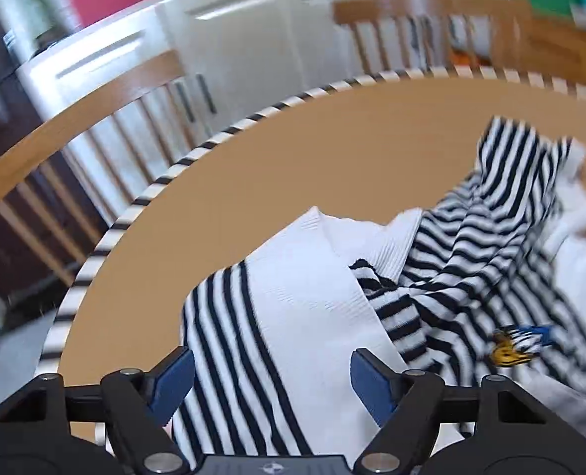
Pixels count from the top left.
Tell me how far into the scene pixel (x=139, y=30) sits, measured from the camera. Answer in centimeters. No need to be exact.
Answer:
Approximately 85 centimeters.
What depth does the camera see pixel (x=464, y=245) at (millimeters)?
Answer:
Approximately 211 millimeters.
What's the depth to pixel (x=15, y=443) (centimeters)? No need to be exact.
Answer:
Approximately 5 centimeters.
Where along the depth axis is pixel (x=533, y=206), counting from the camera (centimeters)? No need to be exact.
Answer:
Approximately 22 centimeters.
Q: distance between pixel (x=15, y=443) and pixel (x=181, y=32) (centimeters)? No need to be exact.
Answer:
Approximately 109 centimeters.
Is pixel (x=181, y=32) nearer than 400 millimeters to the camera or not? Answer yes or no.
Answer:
No.
